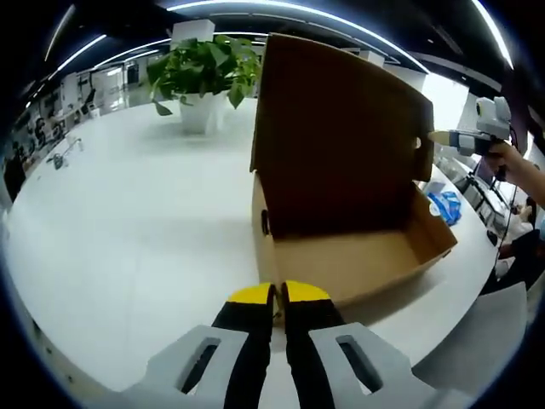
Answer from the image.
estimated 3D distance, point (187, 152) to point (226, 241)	27.7 centimetres
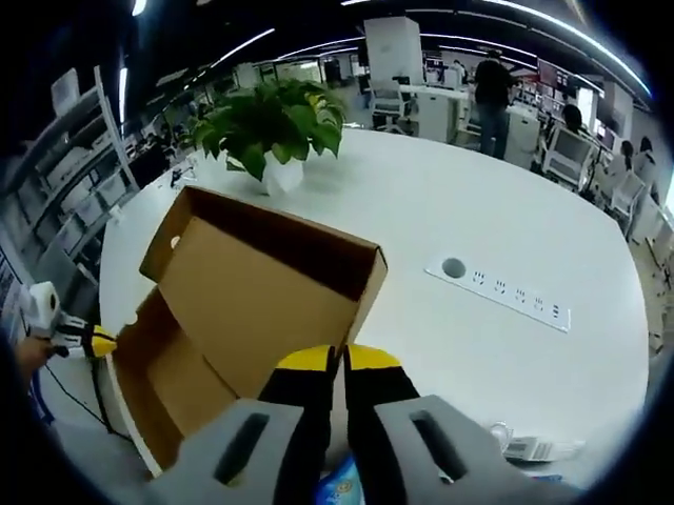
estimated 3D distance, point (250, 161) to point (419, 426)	43.9 centimetres
